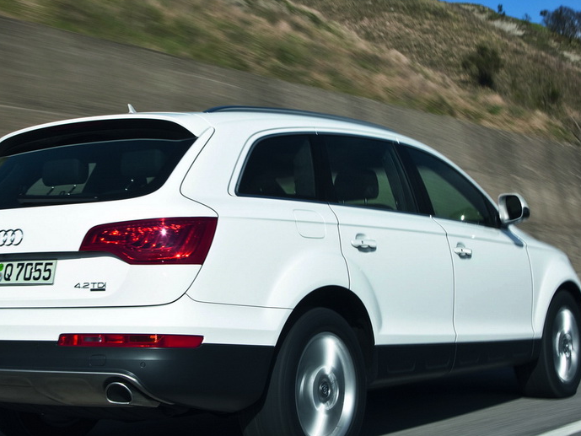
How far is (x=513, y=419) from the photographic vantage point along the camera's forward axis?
6.76m

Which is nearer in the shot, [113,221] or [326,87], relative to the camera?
[113,221]

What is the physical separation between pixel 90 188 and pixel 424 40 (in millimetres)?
62830

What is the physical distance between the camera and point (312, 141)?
18.4ft

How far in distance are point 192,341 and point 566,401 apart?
13.6 ft

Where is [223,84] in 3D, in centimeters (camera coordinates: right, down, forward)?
(-88, -175, 1287)

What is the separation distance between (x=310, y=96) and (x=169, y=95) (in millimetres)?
3637

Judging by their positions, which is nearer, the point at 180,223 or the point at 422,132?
the point at 180,223

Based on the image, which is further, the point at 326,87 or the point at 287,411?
the point at 326,87

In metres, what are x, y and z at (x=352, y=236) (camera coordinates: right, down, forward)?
(0.34, 0.10, 5.41)

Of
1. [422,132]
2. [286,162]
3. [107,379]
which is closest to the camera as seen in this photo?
[107,379]

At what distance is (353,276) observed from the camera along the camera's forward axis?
5.33 metres

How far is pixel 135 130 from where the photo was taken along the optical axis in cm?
492

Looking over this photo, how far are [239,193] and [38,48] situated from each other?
5.76 metres

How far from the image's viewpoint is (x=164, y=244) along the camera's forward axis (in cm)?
441

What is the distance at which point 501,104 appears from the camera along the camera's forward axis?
104 feet

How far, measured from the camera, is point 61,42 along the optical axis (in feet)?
33.4

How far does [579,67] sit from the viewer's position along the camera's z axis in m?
77.7

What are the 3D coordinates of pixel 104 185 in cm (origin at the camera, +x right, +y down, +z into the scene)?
(-89, -16, 469)

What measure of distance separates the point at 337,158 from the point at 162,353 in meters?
1.90

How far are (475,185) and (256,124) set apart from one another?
2.48m

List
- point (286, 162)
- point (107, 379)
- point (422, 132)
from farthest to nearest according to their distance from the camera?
point (422, 132), point (286, 162), point (107, 379)

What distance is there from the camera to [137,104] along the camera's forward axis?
36.5ft
